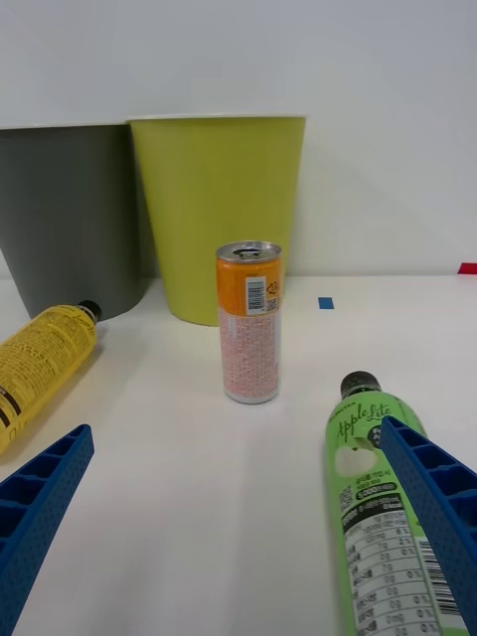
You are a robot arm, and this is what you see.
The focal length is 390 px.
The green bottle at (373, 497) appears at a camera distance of 18.7cm.
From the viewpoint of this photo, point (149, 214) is 45.6cm away.
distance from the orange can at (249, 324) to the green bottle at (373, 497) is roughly 15.3cm
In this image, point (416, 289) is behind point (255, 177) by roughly 16.2cm.
